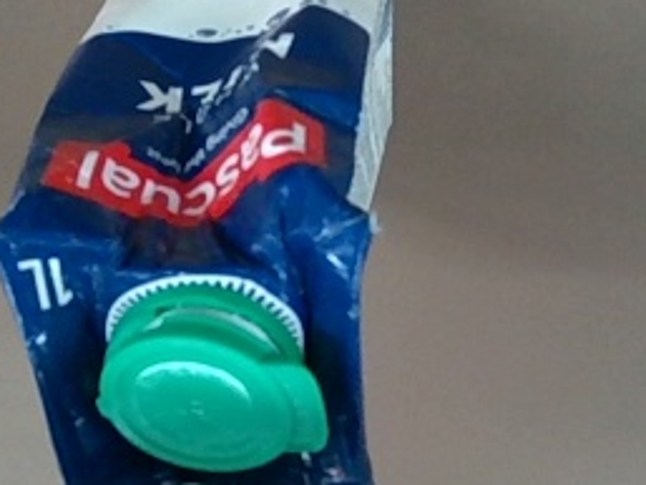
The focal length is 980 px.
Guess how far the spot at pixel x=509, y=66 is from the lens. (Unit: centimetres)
32.0 cm
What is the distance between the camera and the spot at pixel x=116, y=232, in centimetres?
14.9 cm
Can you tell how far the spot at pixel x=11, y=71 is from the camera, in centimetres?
32.7 cm
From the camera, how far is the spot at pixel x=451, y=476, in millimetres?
418 mm
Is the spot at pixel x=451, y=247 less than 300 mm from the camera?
no
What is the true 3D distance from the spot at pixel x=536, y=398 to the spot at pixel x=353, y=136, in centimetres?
25.4 cm
